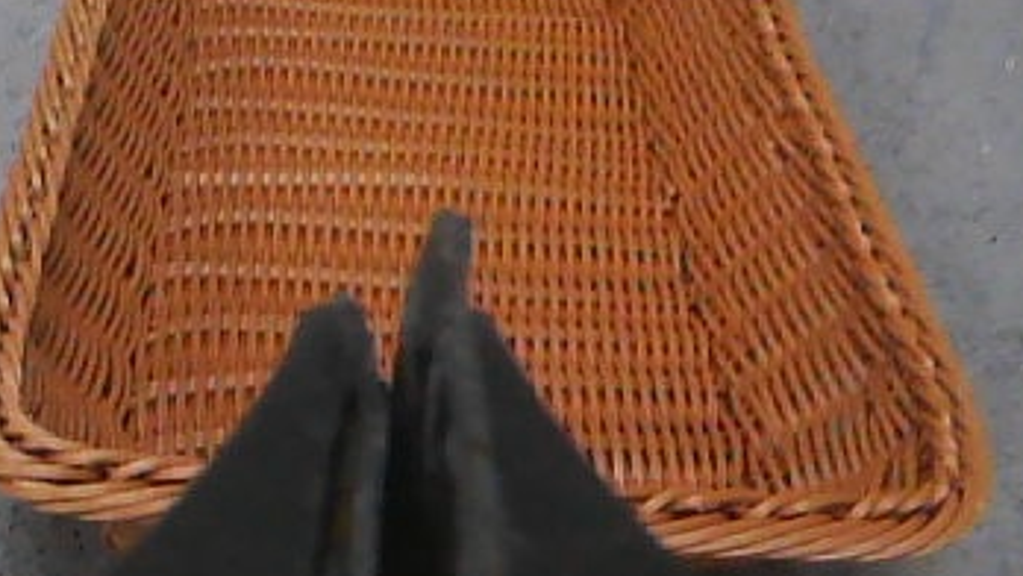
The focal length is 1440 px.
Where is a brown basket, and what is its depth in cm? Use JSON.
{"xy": [72, 195], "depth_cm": 40.3}
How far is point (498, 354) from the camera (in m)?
0.106
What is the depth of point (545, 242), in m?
0.466
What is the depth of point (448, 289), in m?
0.120
